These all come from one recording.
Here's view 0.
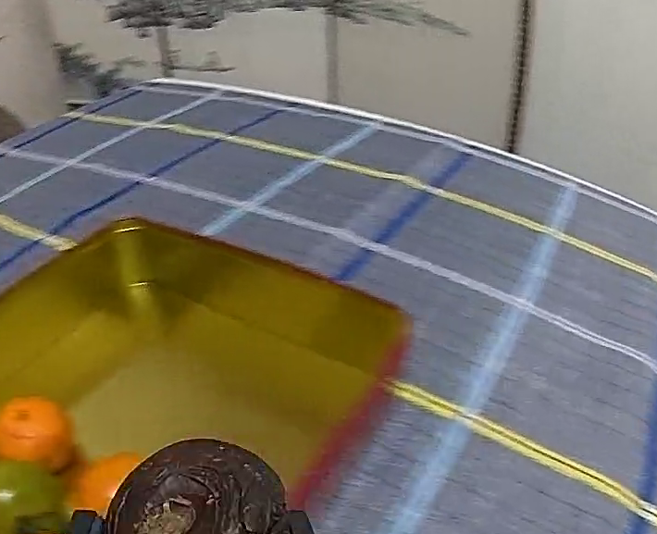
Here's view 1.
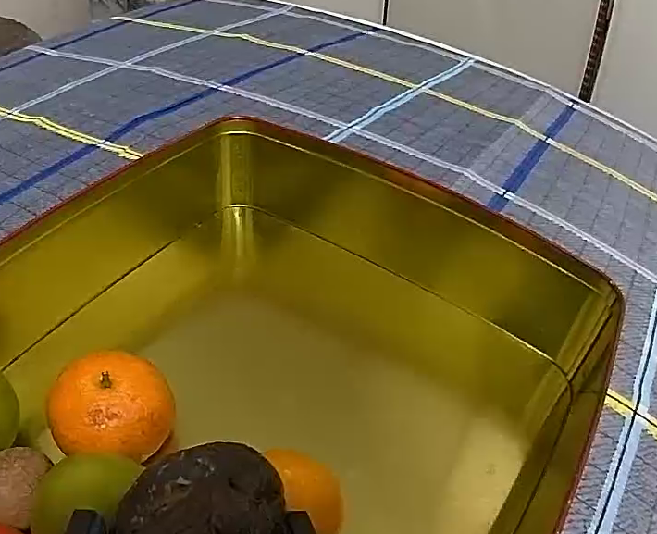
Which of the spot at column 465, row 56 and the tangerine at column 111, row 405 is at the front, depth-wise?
the tangerine at column 111, row 405

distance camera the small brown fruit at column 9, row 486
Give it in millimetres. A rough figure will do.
124 millimetres

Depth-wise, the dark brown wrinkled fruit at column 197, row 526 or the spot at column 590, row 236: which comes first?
the dark brown wrinkled fruit at column 197, row 526

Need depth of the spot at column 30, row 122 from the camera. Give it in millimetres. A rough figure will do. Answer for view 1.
338 millimetres

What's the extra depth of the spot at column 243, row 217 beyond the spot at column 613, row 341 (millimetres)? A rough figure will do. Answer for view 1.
94 millimetres

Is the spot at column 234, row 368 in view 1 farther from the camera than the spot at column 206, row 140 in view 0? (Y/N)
N

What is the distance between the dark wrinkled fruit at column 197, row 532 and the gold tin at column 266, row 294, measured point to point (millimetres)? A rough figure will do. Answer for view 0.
196 millimetres

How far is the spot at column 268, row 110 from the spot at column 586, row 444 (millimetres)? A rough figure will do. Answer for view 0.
479 millimetres

